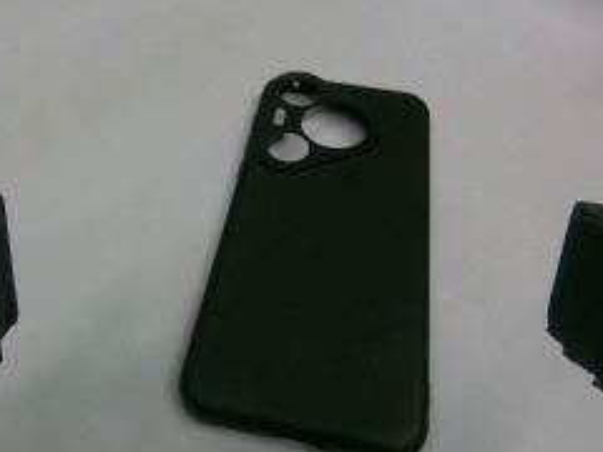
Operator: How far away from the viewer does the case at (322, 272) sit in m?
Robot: 0.198 metres
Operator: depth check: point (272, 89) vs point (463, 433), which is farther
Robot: point (272, 89)
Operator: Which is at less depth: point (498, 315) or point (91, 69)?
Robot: point (498, 315)
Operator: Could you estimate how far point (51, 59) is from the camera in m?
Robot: 0.269 metres
